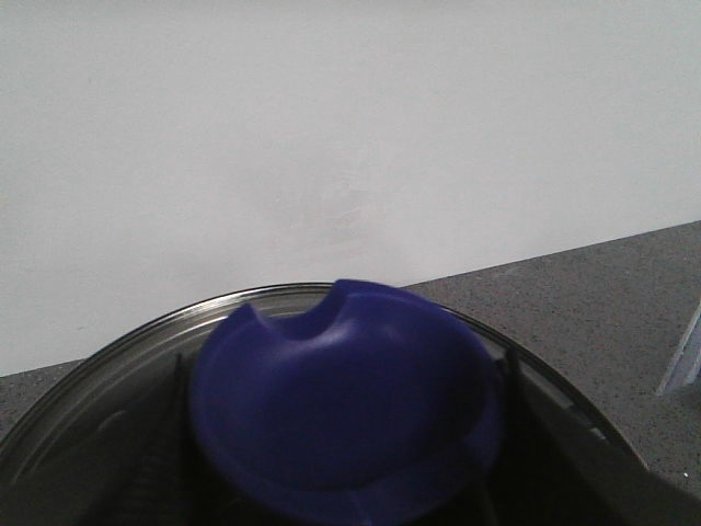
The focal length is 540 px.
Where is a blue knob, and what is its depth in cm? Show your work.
Position in the image: (352, 411)
Edge pixels: (191, 402), (502, 402)
Span in the image = 502 - 191 = 311 px
Actual span ≈ 5.8 cm
Depth = focal length * actual span / span in the image = 540 * 5.8 / 311 = 10.1 cm
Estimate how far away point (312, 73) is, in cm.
34.2
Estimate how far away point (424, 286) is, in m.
0.457
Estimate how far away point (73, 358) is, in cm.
37.4
